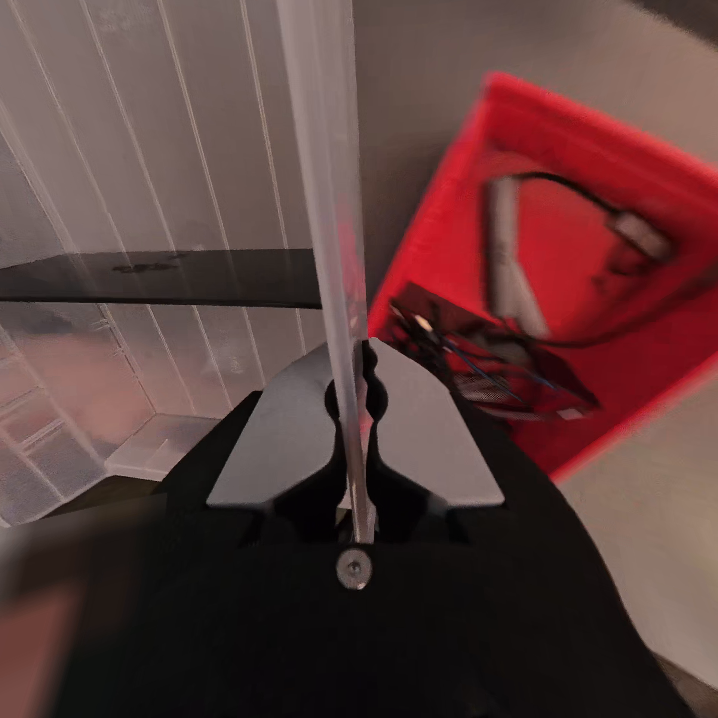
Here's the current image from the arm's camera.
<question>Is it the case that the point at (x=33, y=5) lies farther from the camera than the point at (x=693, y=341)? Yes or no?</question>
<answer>no</answer>
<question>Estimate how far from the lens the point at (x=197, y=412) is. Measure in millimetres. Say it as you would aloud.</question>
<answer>two hundred twenty-eight millimetres</answer>
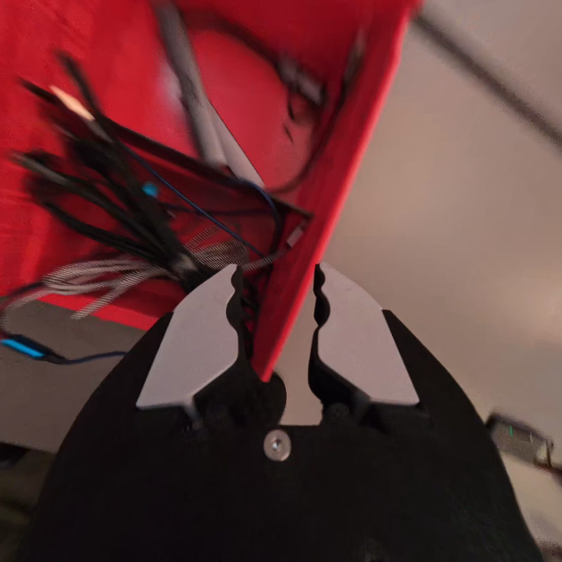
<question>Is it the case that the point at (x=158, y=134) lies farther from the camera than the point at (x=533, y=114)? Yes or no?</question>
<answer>no</answer>
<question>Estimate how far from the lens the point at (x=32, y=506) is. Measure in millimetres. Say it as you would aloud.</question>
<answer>two hundred ninety-one millimetres</answer>
